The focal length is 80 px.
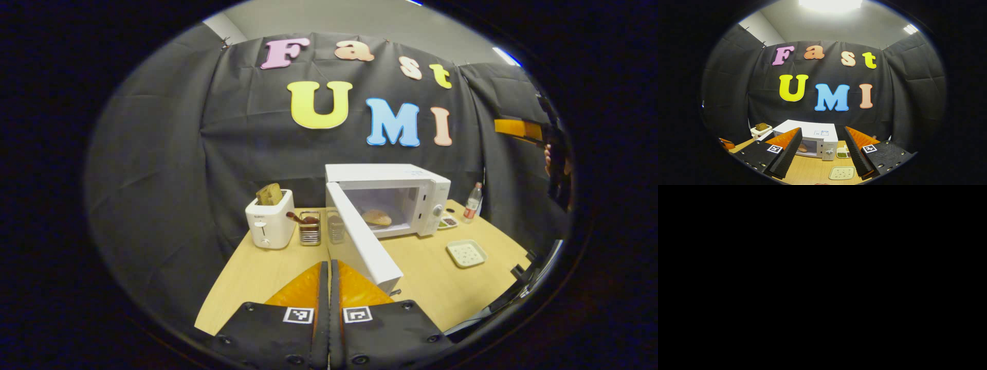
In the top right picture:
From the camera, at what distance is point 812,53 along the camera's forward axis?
0.854m

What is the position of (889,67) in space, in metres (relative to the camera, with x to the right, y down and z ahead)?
(0.862, -0.400, 0.748)

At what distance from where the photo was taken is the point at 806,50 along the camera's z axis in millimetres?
862

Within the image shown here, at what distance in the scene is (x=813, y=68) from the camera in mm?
835

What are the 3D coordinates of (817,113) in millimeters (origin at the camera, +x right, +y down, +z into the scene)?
(-53, 215, 800)

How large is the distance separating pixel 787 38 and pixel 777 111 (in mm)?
2299

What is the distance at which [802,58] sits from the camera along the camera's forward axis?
843mm

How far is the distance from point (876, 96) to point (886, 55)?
69.6cm

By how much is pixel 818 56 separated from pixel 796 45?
0.381 metres

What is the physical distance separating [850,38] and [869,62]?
4.908 feet

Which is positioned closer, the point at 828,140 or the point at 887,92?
the point at 828,140

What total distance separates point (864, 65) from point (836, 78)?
16.17 inches

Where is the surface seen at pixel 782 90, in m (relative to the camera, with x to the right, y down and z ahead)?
(-0.412, -0.045, 0.777)

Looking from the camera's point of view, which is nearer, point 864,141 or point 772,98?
point 864,141

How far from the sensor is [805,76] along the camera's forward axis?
2.676ft

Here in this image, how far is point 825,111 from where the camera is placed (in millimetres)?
805

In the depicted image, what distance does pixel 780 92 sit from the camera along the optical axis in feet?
2.536

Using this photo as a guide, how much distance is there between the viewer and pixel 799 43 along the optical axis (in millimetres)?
877

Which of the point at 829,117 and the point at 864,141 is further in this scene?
the point at 829,117

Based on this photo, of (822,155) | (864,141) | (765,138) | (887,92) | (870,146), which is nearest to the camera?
(870,146)

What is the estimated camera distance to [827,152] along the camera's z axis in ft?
1.189

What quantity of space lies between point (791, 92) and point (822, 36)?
198.5 cm

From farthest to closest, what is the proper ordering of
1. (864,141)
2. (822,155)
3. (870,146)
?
(822,155) → (864,141) → (870,146)
